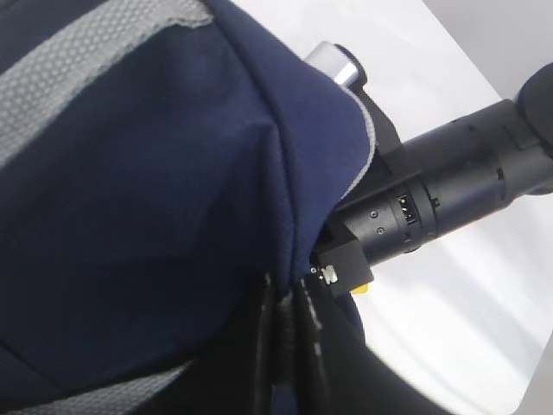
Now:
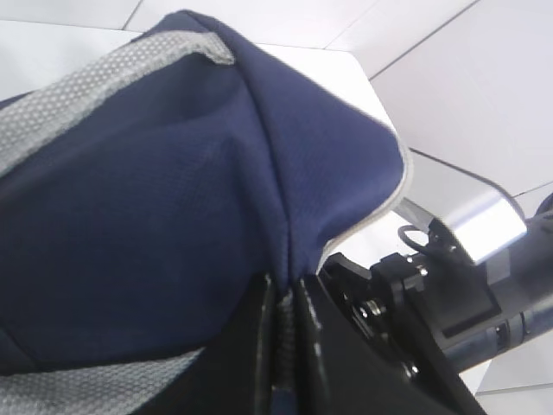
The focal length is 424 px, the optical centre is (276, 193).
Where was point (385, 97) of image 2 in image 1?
out of view
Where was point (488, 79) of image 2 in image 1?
out of view
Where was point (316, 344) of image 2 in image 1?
on the gripper
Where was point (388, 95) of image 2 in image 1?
out of view
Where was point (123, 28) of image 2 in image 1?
out of view
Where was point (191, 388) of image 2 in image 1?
on the gripper
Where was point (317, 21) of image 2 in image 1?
out of view
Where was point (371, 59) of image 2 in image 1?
out of view
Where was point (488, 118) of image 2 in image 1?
out of view
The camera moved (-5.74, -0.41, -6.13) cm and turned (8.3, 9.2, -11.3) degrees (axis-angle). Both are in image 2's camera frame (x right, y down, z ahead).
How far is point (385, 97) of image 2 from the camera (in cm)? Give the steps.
Same point in image 1: out of view, so can't triangulate
Estimated depth ≈ 96.5 cm
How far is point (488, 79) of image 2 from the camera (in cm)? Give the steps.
Same point in image 1: out of view, so can't triangulate
Estimated depth ≈ 82.7 cm
